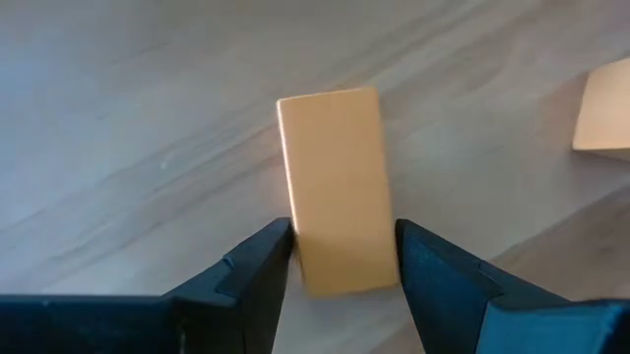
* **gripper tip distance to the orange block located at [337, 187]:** 0.9 inches
